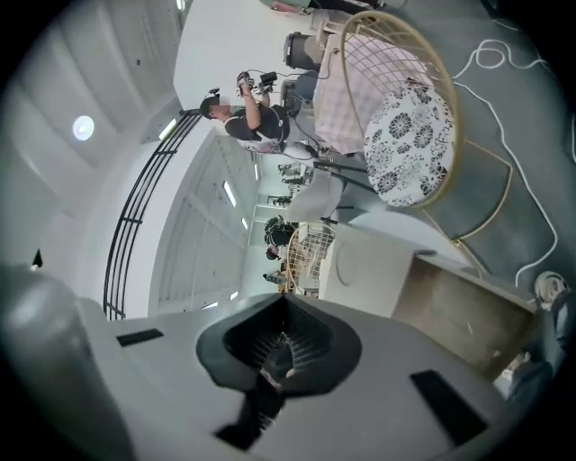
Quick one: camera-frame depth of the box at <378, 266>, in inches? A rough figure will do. 6 inches from the camera.
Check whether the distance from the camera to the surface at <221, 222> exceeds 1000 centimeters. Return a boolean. false
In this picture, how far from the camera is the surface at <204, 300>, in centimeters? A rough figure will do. Its depth is about 309 centimeters.
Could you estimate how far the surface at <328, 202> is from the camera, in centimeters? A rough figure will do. The depth is 93 centimeters.
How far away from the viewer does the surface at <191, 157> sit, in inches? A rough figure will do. The camera is 73 inches from the surface at <191, 157>.
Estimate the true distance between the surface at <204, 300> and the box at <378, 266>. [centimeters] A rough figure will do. Around 421 centimeters.
